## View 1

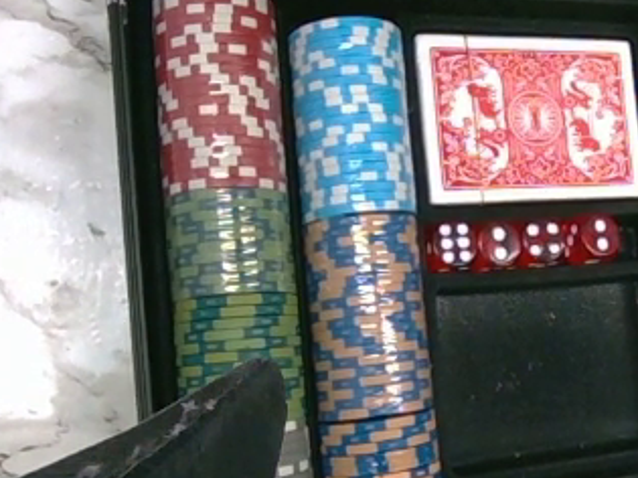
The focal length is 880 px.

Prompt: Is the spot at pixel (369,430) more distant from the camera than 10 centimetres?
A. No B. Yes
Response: B. Yes

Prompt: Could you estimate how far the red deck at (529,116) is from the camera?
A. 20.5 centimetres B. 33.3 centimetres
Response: B. 33.3 centimetres

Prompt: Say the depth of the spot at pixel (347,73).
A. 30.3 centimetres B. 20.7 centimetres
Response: A. 30.3 centimetres

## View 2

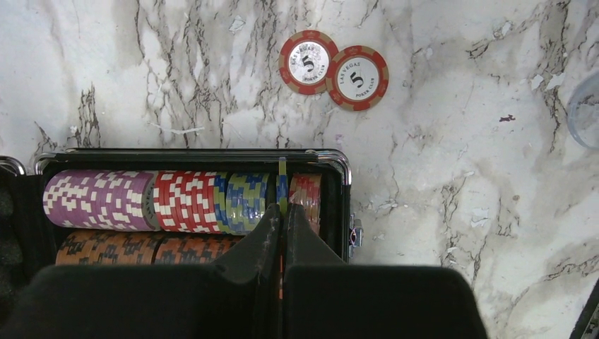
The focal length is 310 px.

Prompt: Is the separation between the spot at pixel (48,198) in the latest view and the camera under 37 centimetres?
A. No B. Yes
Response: B. Yes

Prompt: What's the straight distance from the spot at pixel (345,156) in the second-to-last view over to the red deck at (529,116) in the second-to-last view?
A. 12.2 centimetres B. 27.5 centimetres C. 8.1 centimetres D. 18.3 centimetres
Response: C. 8.1 centimetres

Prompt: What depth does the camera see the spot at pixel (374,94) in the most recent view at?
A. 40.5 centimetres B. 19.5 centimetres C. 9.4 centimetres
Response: B. 19.5 centimetres

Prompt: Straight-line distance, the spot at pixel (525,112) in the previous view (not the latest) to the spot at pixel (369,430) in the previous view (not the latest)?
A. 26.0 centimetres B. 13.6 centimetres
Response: B. 13.6 centimetres

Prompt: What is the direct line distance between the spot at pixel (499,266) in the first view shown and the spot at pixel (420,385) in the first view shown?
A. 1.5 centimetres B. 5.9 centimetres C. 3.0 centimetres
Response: B. 5.9 centimetres

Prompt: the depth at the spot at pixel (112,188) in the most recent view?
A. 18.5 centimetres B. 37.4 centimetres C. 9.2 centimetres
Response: A. 18.5 centimetres

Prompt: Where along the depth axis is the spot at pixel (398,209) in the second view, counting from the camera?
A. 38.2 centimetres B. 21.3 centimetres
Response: B. 21.3 centimetres

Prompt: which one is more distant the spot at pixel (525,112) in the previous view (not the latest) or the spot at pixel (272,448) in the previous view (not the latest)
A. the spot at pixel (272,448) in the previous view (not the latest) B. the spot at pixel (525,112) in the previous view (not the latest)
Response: B. the spot at pixel (525,112) in the previous view (not the latest)

